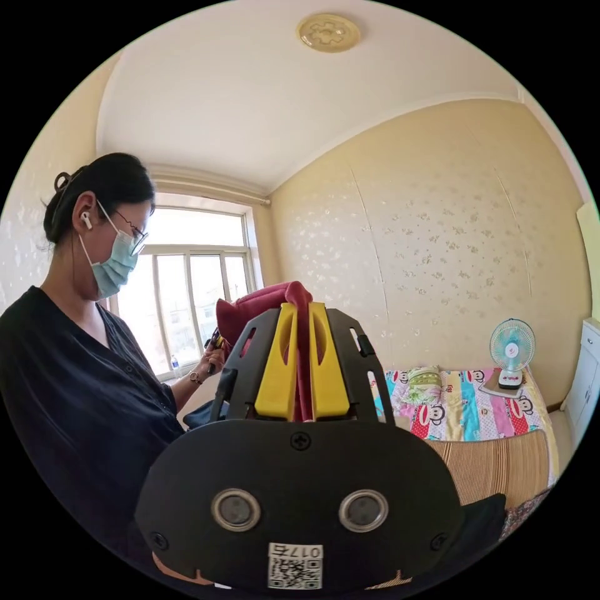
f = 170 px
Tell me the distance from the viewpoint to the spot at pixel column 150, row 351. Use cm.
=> 142.5 cm.
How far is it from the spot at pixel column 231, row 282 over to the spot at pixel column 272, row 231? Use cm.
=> 93.5 cm.
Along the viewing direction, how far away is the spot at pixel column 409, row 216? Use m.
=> 1.185 m.
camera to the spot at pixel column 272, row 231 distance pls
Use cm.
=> 237.9 cm.
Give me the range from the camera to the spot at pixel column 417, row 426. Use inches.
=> 28.1 in.
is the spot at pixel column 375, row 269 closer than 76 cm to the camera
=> No.
